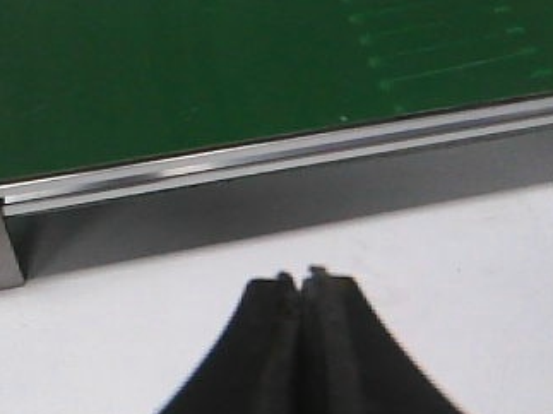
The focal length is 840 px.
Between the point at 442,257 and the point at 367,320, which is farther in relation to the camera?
the point at 442,257

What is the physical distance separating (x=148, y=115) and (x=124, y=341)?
99 millimetres

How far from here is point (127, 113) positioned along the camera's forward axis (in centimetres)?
35.5

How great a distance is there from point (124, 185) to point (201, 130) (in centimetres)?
3.9

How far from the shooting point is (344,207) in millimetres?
418

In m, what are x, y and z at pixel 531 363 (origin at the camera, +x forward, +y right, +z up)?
(0.375, 0.112, -0.069)

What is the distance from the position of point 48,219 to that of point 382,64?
174 millimetres

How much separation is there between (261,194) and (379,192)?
0.060 m

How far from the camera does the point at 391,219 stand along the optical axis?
0.415m

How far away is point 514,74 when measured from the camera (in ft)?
1.243

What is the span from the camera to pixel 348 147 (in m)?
0.366

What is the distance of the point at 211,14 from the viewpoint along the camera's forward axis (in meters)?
0.393

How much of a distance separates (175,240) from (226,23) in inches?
4.17

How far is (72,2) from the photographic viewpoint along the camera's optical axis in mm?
393

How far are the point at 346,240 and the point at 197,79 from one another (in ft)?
0.352

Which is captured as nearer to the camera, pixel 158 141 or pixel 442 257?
pixel 158 141

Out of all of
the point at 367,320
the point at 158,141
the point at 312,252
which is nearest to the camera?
the point at 367,320

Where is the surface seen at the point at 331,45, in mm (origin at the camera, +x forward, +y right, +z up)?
(384, 25, 75)

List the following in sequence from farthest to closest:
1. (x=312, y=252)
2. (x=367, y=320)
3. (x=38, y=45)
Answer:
1. (x=312, y=252)
2. (x=38, y=45)
3. (x=367, y=320)

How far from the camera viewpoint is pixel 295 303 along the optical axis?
115mm

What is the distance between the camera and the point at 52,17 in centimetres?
38.7

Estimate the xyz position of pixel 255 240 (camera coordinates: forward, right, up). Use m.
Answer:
(0.406, -0.010, -0.016)

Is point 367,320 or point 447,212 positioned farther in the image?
point 447,212
